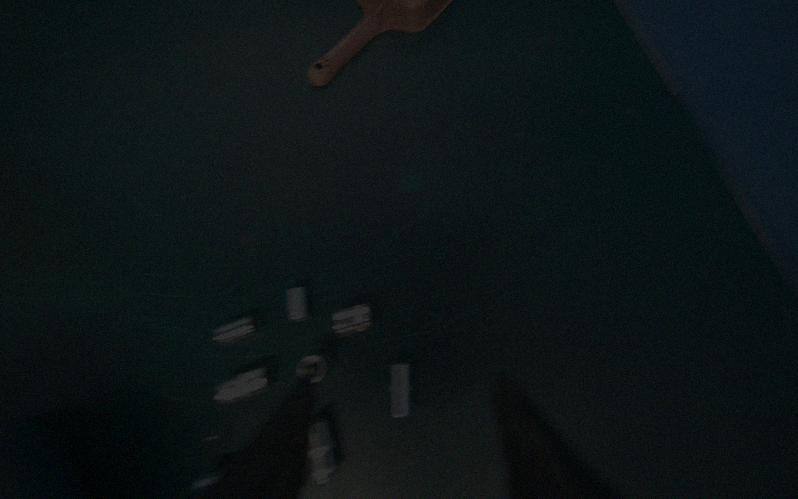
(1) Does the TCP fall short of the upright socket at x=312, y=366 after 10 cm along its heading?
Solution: no
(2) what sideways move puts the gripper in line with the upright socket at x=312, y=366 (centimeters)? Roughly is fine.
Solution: left 6 cm
